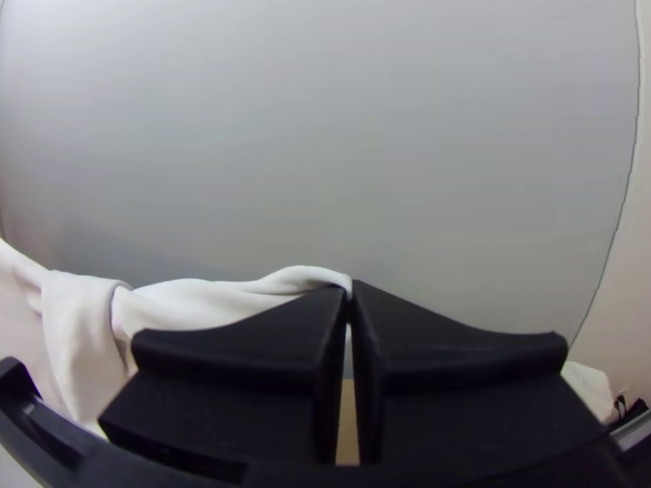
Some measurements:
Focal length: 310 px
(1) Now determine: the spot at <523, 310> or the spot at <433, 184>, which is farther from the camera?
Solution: the spot at <523, 310>
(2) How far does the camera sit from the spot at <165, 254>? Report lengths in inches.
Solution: about 22.7 in
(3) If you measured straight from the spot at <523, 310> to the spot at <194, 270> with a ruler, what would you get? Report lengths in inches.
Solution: about 26.9 in
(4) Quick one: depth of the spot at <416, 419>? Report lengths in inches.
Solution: about 1.5 in
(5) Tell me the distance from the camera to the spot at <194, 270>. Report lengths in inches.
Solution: about 22.9 in
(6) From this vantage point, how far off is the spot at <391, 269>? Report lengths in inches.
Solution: about 21.3 in
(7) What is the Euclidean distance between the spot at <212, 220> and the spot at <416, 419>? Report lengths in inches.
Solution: about 21.5 in
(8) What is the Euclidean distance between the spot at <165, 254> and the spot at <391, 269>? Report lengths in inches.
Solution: about 17.5 in
